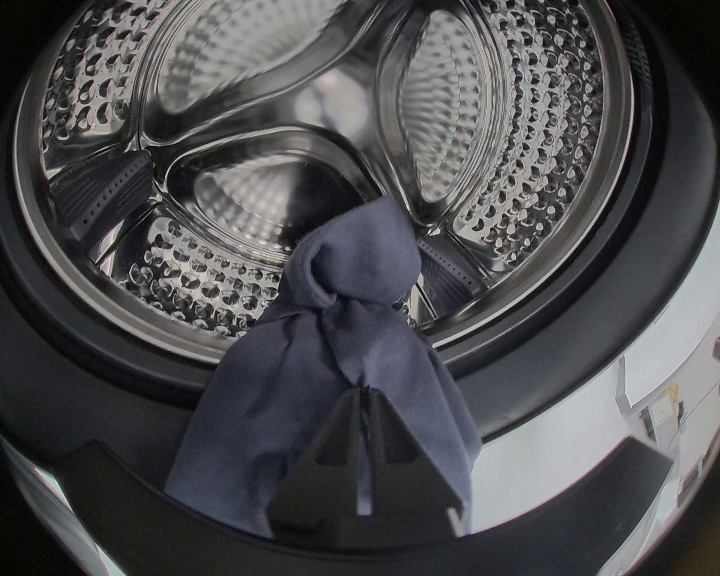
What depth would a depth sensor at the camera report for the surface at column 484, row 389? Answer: About 11.0 centimetres
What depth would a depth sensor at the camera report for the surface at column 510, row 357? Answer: About 11.6 centimetres
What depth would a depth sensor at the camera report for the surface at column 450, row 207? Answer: About 29.7 centimetres
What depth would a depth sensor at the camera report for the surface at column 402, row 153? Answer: About 21.6 centimetres
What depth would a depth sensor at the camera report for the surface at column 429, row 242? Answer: About 27.6 centimetres
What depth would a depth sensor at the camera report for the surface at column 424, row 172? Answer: About 25.4 centimetres
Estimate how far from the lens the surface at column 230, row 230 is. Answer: About 26.1 centimetres
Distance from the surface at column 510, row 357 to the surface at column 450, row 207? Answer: About 26.4 centimetres
